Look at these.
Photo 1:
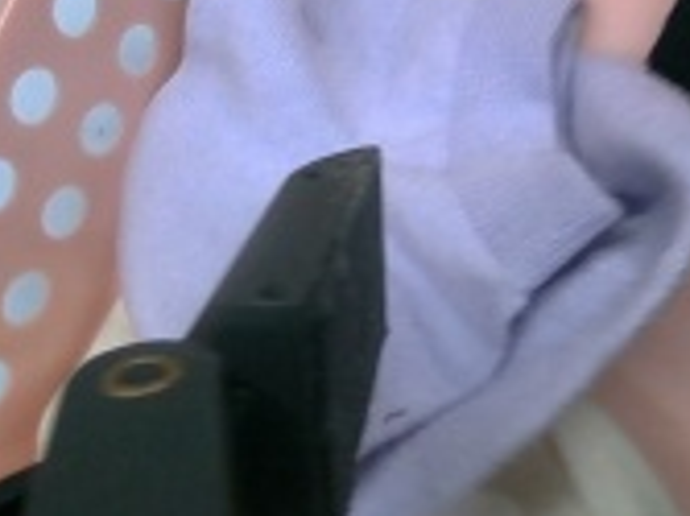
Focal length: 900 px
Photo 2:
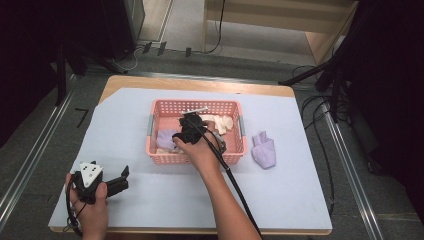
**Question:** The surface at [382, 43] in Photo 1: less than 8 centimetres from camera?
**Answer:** no

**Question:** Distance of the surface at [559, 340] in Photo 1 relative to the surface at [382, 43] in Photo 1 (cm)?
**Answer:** 6.1

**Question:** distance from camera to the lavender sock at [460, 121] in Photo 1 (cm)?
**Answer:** 14.2

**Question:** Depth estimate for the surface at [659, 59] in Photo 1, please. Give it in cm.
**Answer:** 13.8

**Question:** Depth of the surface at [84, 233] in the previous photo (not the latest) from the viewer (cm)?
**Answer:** 16.0

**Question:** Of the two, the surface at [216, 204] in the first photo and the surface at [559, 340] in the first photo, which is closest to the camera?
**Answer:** surface at [559, 340] in the first photo

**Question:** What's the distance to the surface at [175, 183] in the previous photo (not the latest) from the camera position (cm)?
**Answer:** 15.6

